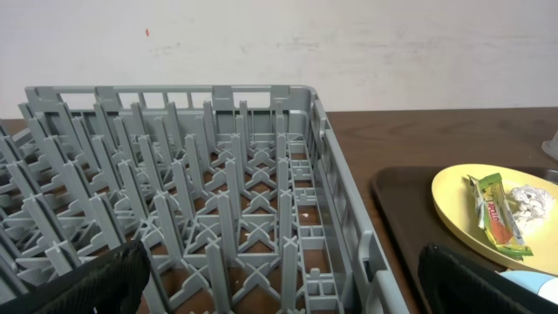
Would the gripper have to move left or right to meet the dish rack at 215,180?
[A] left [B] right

A

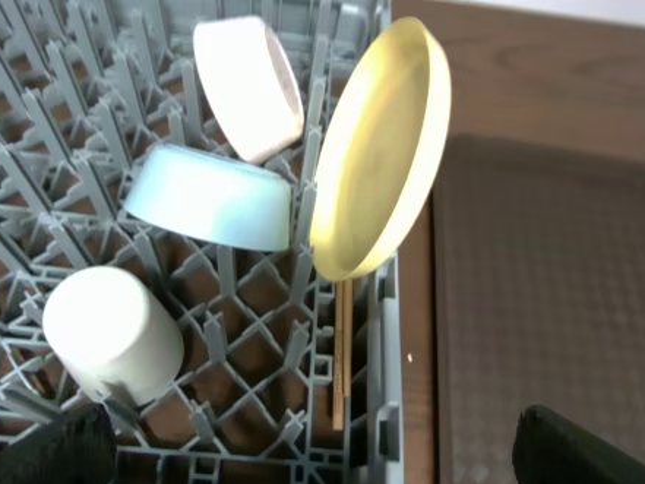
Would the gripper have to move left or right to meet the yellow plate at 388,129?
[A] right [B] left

A

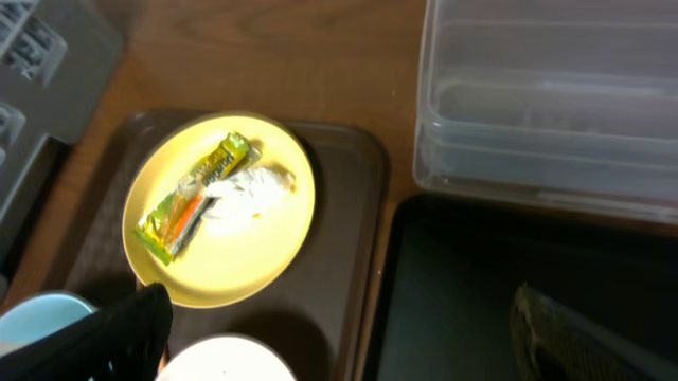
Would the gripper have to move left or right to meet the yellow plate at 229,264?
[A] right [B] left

B

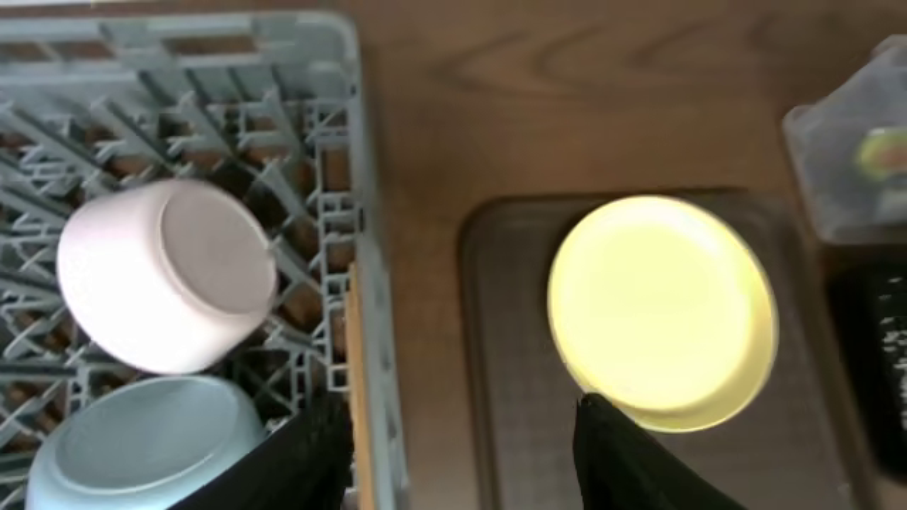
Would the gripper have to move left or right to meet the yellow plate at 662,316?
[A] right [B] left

A

